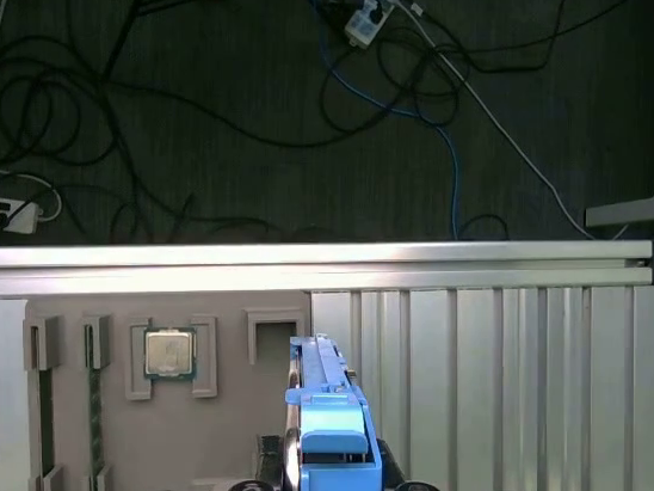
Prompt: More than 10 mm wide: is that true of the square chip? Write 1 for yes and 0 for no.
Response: 1

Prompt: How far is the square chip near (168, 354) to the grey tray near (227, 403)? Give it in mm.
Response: 58 mm or so.

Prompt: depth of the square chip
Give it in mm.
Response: Around 339 mm.

